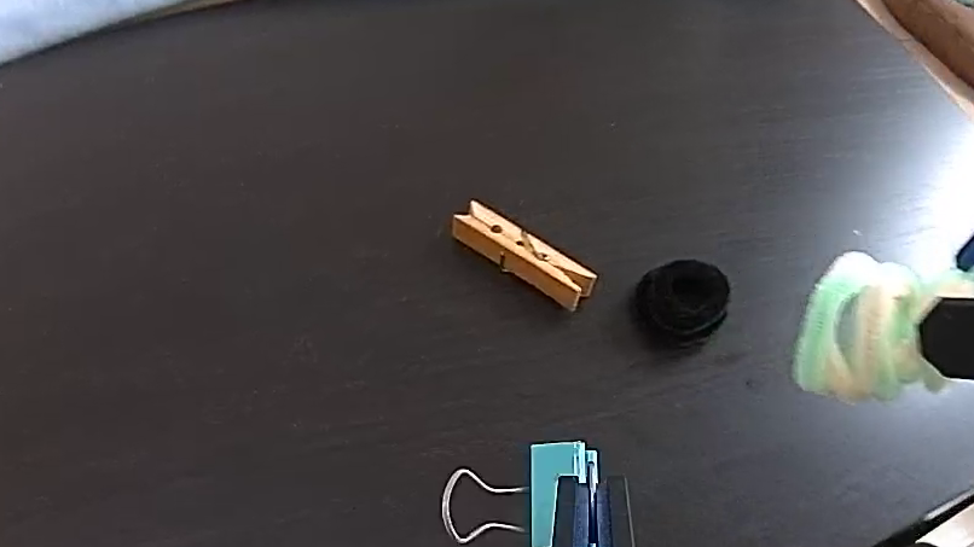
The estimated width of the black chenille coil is 1.5 inches.
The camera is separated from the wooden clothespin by 11.2 inches.
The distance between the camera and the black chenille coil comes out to 11.5 inches.
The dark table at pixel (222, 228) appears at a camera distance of 11.2 inches.
